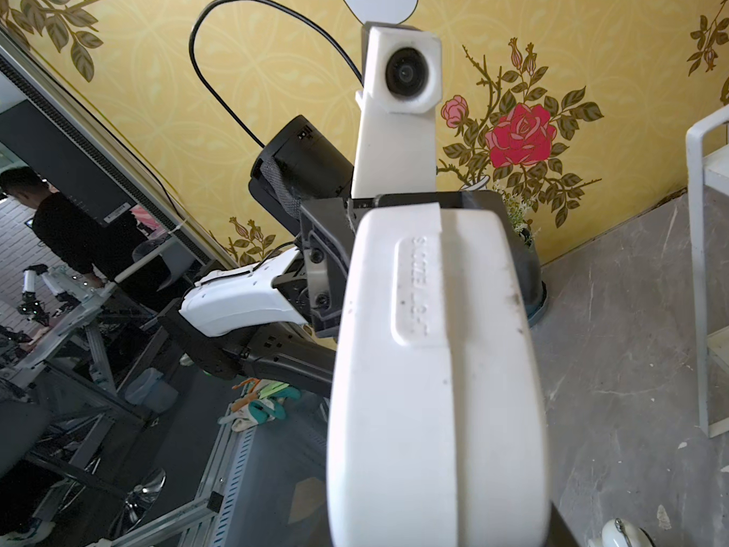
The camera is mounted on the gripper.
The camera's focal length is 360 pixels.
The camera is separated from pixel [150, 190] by 645 millimeters.
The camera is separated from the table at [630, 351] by 459 millimeters.
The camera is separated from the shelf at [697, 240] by 216 millimeters.
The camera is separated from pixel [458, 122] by 613 millimeters.
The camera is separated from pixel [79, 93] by 611 millimeters.
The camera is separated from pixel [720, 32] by 523 millimeters.
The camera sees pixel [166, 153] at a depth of 647 millimeters.
